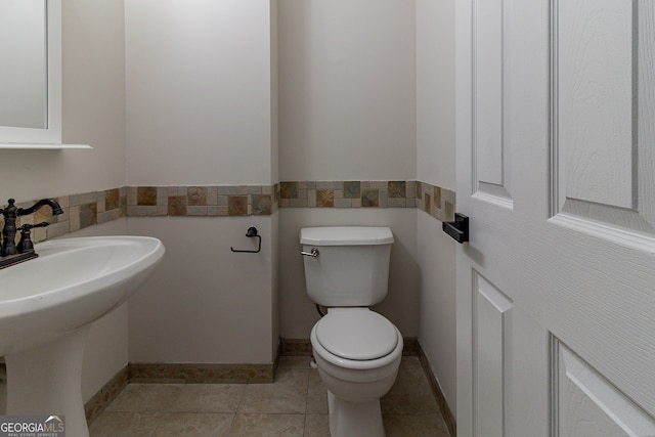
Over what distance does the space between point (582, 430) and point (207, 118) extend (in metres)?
1.94

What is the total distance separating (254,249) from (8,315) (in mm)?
1364

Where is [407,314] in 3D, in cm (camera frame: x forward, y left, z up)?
(237, -46, -55)

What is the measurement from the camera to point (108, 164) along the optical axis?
1898 mm

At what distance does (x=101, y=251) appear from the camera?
133cm

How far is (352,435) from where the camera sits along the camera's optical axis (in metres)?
1.55

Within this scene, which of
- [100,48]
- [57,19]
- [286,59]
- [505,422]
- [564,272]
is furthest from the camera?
[286,59]

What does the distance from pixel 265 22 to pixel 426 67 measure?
812 millimetres

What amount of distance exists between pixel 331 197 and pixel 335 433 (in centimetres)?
118

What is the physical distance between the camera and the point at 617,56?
43 cm

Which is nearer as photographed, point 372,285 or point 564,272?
point 564,272

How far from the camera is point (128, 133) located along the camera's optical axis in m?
2.04

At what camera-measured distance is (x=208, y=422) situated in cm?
177

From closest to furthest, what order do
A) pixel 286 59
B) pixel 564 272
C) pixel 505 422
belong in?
pixel 564 272
pixel 505 422
pixel 286 59

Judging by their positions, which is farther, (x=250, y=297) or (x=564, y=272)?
(x=250, y=297)

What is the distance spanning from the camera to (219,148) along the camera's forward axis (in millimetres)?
2049

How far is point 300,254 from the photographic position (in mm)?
2332

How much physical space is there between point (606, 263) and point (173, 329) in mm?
2038

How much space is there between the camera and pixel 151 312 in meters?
2.09

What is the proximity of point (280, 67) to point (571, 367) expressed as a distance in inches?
83.2

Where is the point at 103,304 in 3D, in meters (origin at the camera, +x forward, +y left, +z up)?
(0.92, 0.50, -0.19)

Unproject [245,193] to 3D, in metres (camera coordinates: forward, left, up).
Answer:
(2.05, 0.41, 0.12)

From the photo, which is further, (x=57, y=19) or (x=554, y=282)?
(x=57, y=19)
